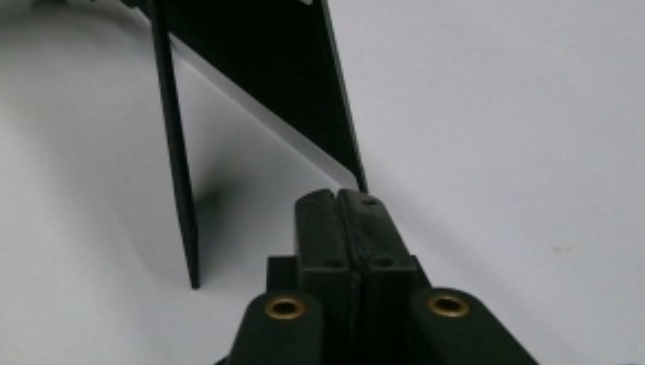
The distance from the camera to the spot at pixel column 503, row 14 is 13.2 inches.
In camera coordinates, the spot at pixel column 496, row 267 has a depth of 9.0 inches.
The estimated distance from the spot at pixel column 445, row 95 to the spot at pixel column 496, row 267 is 4.4 inches.
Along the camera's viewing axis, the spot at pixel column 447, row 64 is 12.1 inches out.
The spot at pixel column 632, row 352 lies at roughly 8.1 inches from the camera.
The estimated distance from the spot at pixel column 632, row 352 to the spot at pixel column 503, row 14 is 9.0 inches.
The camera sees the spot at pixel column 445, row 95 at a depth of 11.5 inches.
